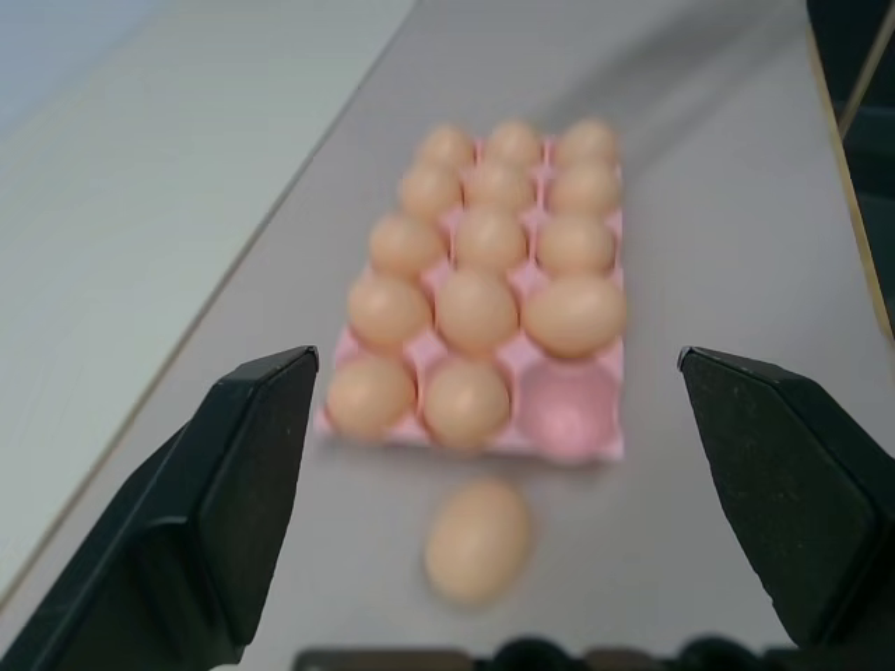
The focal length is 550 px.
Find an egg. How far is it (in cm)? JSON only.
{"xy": [480, 544], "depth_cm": 19.2}
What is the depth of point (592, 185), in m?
0.295
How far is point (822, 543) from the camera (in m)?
0.067
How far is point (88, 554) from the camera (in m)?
0.057
